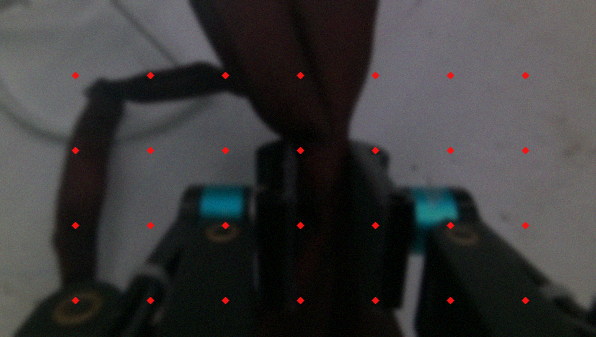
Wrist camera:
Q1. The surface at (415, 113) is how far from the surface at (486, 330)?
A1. 12.4 centimetres

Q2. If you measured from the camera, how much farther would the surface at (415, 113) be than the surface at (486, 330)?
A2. 11.3 centimetres

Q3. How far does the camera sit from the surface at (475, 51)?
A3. 17.0 centimetres

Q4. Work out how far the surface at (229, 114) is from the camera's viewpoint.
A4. 16.5 centimetres

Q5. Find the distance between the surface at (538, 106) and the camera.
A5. 16.3 centimetres

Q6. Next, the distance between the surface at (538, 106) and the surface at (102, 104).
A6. 18.7 centimetres

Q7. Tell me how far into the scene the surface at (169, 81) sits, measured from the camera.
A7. 15.2 centimetres

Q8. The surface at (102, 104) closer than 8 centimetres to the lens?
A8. no

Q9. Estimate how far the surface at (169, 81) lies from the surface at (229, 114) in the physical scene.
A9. 2.9 centimetres

